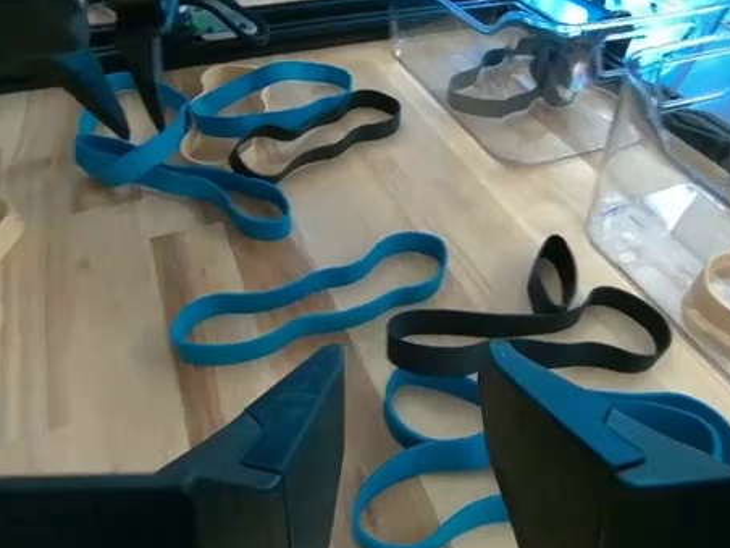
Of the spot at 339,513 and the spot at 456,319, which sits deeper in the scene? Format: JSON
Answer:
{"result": "spot at 456,319"}
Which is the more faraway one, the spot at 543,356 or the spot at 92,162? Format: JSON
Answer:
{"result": "spot at 92,162"}
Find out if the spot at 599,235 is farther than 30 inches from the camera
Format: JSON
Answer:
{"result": false}
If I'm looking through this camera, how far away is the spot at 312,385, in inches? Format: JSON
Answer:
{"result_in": 3.2}
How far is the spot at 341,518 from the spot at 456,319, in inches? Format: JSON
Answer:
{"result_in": 4.4}
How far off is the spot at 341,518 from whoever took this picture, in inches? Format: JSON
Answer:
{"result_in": 8.3}
